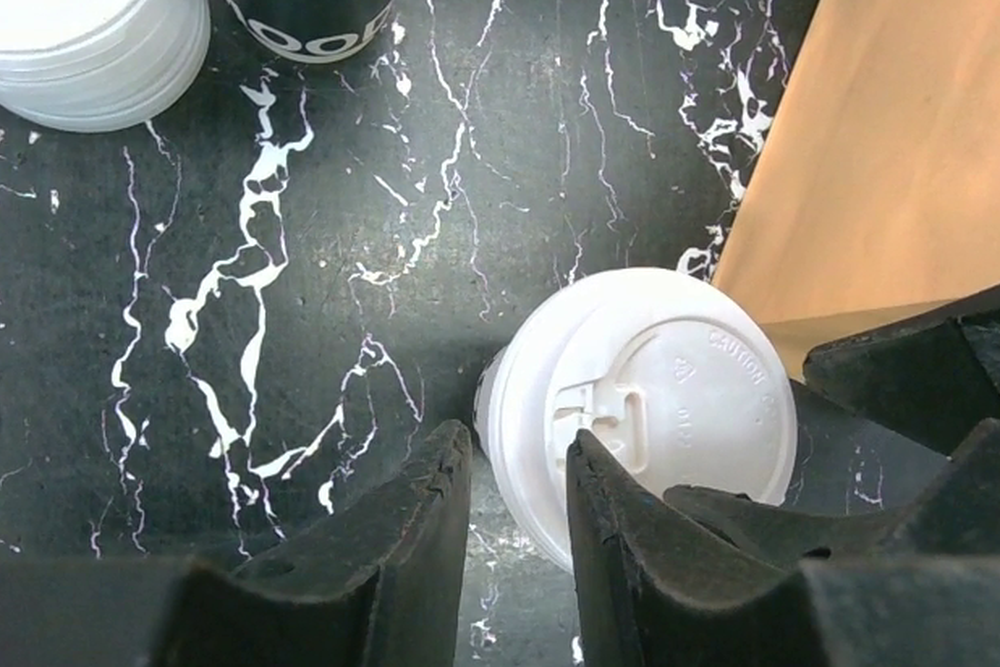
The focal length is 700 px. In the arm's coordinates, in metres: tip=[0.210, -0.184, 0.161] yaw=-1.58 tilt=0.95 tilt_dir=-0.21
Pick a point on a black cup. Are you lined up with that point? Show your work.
Black cup: at (313, 8)
Where the gripper would land if it went straight down: (509, 441)
Offset right in the picture ≈ -0.046 m
Offset up in the picture ≈ 0.138 m
Picture right, in the arm's axes = (cos(yaw), sin(yaw)) = (cos(-1.58), sin(-1.58)) = (-0.009, -1.000)
Picture up, in the arm's axes = (-sin(yaw), cos(yaw)) = (1.000, -0.009)
Move = offset right · picture right + offset up · picture up = -0.046 · (-0.009, -1.000) + 0.138 · (1.000, -0.009) = (0.138, 0.045) m
Target = tip + move = (0.210, -0.184) + (0.138, 0.045) = (0.348, -0.139) m
Distance to move = √(0.138² + 0.045²) = 0.145 m
Lined up (within 0.02 m)? 0.145 ≥ 0.02, so no
